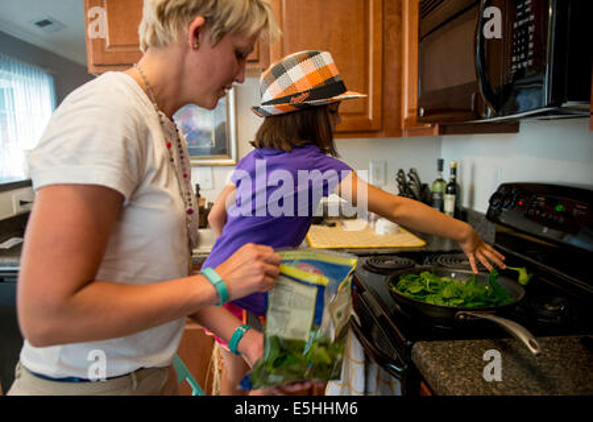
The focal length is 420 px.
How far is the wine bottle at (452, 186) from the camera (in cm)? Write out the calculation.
Edge pixels: (453, 161), (449, 215)
Physical span ≈ 26.6 cm
Apparent span = √((453 - 449)² + (215 - 161)²) = 54 px
Distance from the camera = focal length × physical span / apparent span = 420 × 26.6 / 54 = 206.9 cm
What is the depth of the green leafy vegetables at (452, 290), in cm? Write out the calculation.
Edge pixels: (391, 289), (507, 290)
Physical span ≈ 28.9 cm
Apparent span = √((507 - 391)² + (290 - 289)²) = 116 px
Distance from the camera = focal length × physical span / apparent span = 420 × 28.9 / 116 = 104.6 cm
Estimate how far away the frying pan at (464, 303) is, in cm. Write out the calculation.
Edge pixels: (388, 284), (537, 339)
Physical span ≈ 36.0 cm
Apparent span = √((537 - 388)² + (339 - 284)²) = 159 px
Distance from the camera = focal length × physical span / apparent span = 420 × 36.0 / 159 = 95.1 cm
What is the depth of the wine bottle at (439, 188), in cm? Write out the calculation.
Edge pixels: (441, 158), (437, 210)
Physical span ≈ 27.3 cm
Apparent span = √((441 - 437)² + (210 - 158)²) = 52 px
Distance from the camera = focal length × physical span / apparent span = 420 × 27.3 / 52 = 220.5 cm
